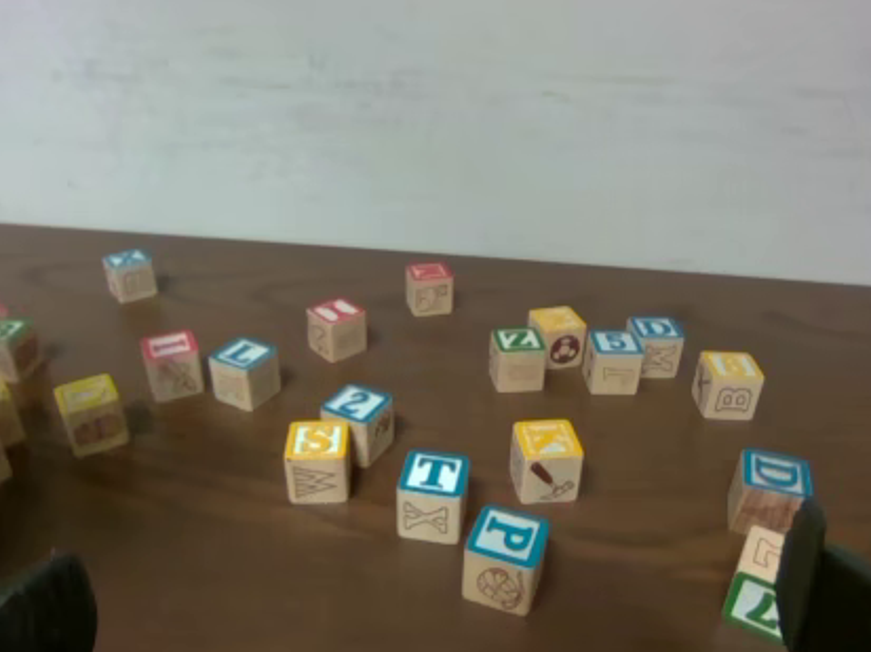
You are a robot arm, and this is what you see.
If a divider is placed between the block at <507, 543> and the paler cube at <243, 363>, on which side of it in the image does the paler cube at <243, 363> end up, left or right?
left
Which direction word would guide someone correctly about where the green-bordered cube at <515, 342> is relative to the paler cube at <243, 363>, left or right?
right
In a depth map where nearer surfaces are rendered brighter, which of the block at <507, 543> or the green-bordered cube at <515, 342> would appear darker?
the green-bordered cube
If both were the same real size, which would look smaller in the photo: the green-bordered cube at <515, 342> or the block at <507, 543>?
the green-bordered cube
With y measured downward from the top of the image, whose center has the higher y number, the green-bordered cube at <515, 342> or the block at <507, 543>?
the block
